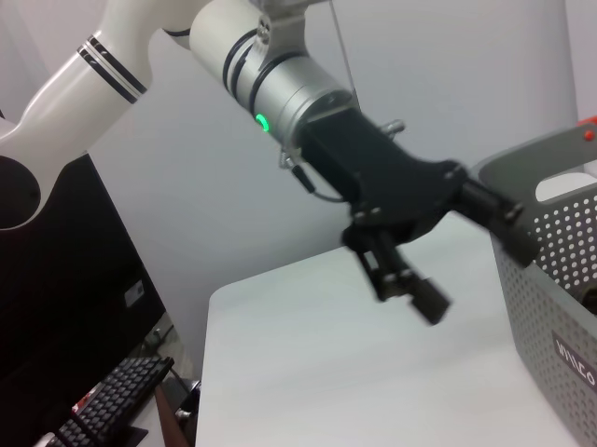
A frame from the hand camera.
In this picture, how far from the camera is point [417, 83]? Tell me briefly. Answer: 84.0cm or so.
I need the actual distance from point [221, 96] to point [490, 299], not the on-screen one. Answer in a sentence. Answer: I get 46.9cm.
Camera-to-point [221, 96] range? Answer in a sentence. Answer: It's 83.0cm away.
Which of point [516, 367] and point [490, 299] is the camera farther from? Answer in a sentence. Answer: Point [490, 299] is farther.
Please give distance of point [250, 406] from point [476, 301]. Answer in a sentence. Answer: That's roughly 27.8cm.
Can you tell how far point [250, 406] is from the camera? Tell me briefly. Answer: Depth: 61.4cm.
